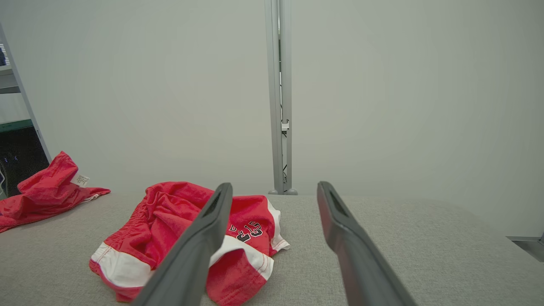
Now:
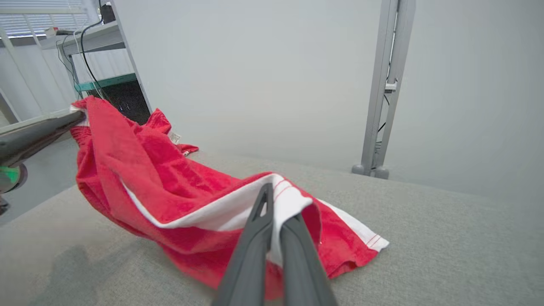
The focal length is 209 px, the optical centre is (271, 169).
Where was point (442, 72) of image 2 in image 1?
[317, 113]
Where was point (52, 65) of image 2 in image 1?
out of view
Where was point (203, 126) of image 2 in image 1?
[115, 170]
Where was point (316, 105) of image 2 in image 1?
[230, 142]
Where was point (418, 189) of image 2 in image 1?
[309, 197]
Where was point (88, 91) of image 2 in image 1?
out of view
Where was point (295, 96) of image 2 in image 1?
[210, 136]
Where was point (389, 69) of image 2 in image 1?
[281, 111]
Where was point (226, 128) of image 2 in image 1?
[142, 170]
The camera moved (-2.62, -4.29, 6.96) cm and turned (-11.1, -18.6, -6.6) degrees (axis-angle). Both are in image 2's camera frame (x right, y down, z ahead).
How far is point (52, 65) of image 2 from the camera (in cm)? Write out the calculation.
Same point in image 1: out of view, so can't triangulate
Estimated depth ≈ 181.2 cm
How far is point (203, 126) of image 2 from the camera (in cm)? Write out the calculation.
Same point in image 1: (115, 170)
Lens distortion: small
With the camera's turn undone = (115, 170) rotated by (11.1, 18.6, 6.6) degrees = (203, 120)
Shift in y = 120 - 126 = -6 px, too small to triangulate
Estimated depth ≈ 91.4 cm
